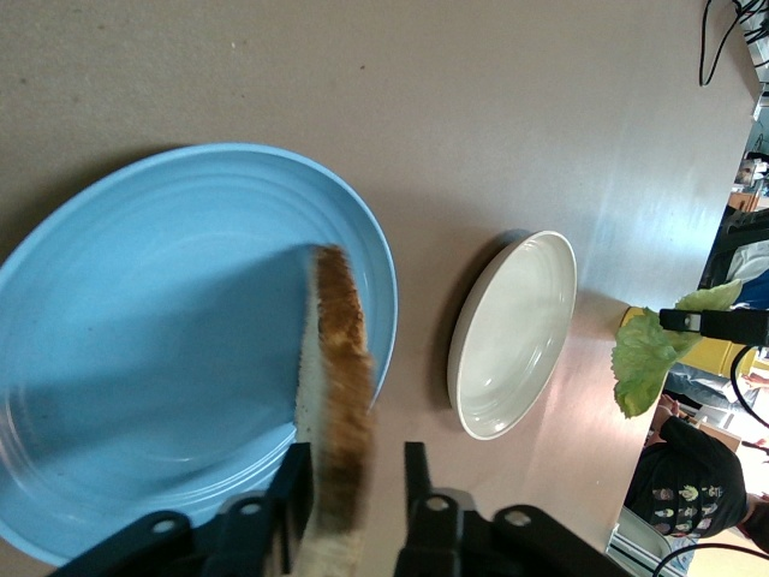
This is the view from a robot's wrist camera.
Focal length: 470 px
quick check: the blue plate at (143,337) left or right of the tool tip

left

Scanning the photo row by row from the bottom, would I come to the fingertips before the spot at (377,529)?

no

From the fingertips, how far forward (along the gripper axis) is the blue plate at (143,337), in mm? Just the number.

36

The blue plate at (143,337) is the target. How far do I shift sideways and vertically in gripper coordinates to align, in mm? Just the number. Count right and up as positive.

(-94, 41)

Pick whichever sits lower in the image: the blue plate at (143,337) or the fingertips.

the fingertips

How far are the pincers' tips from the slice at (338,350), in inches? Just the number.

1.7

